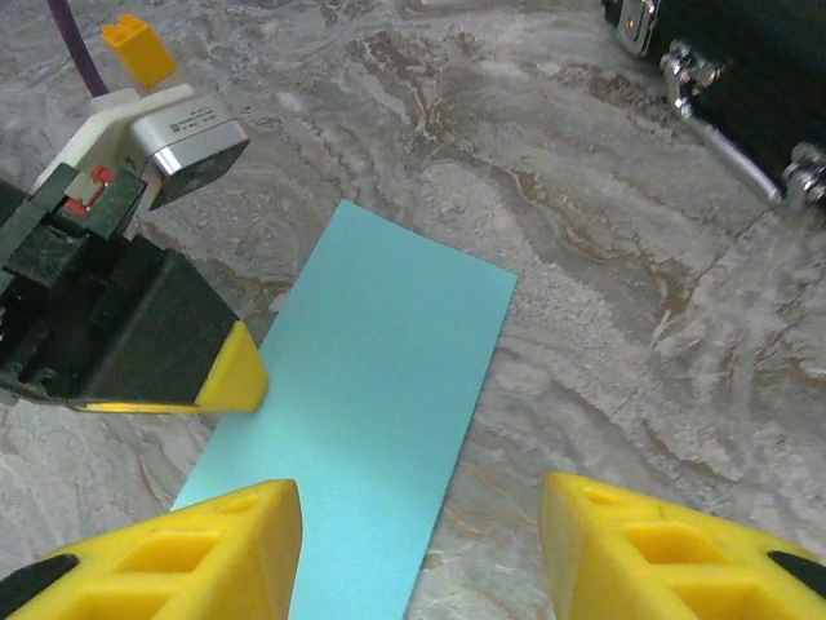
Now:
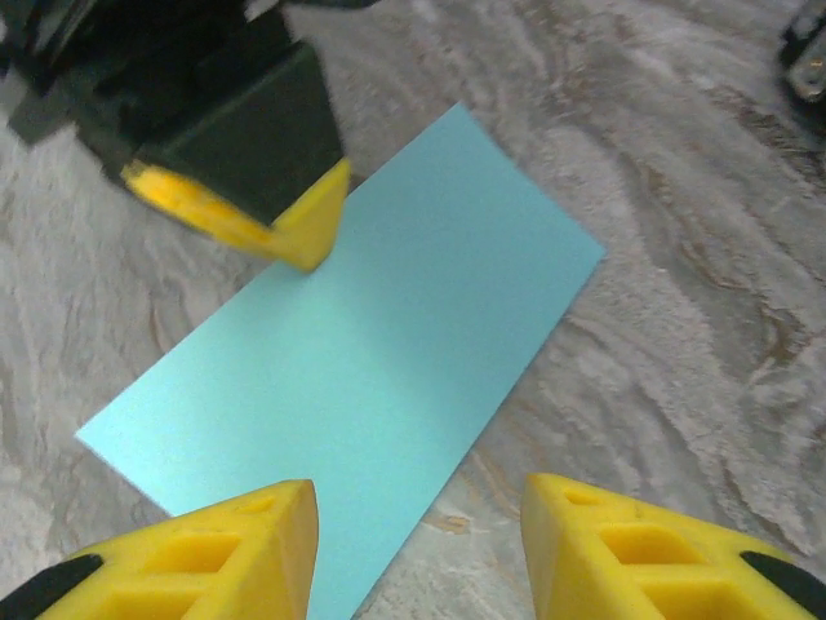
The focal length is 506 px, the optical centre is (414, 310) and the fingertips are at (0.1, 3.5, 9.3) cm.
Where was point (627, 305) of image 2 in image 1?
[529, 310]
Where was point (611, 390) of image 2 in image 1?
[532, 394]
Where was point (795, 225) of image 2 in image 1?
[663, 174]
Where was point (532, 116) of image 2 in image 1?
[407, 165]
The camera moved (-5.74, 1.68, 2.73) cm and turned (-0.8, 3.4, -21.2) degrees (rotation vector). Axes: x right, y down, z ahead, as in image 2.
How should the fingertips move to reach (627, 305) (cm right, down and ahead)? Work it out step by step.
Same point in image 1: (529, 310)
Lens distortion: small
Corrected for the turn = (529, 310) rotated by (0.8, -3.4, 21.2) degrees = (492, 339)
Parallax in x = 492 - 627 = -135 px
Pixels from centre = 492 - 414 = 78 px
Depth = (focal length * move right - pixels from centre * move ahead) / parallax = (506 * (-5.74) - 78 * 2.73) / (-135) = (-2904.44 - 212.94) / (-135) = -3117.38 / (-135) = 23.1 cm
Right of the camera = (x - centre x) * depth / focal length = (627 - 414) * 23.1 / 506 = 9.7 cm
Down from the camera = (y - centre y) * depth / focal length = (305 - 310) * 23.1 / 506 = -0.2 cm
Offset = (right, down, depth) - fingertips = (9.7, -0.2, 23.1) - (0.1, 3.5, 9.3) = (9.6, -3.7, 13.8) cm
Between the fingers? no
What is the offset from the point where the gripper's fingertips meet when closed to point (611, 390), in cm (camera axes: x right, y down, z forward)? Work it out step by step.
Same point in image 1: (532, 394)
Lens distortion: small
Corrected for the turn = (532, 394) rotated by (0.8, -3.4, 21.2) degrees = (465, 417)
Parallax in x = 465 - 611 = -146 px
Pixels from centre = 465 - 414 = 51 px
Depth = (focal length * move right - pixels from centre * move ahead) / parallax = (506 * (-5.74) - 51 * 2.73) / (-146) = (-2904.44 - 139.23) / (-146) = -3043.67 / (-146) = 20.8 cm
Right of the camera = (x - centre x) * depth / focal length = (611 - 414) * 20.8 / 506 = 8.1 cm
Down from the camera = (y - centre y) * depth / focal length = (390 - 310) * 20.8 / 506 = 3.3 cm
Offset = (right, down, depth) - fingertips = (8.1, 3.3, 20.8) - (0.1, 3.5, 9.3) = (8.0, -0.2, 11.5) cm
Between the fingers? no
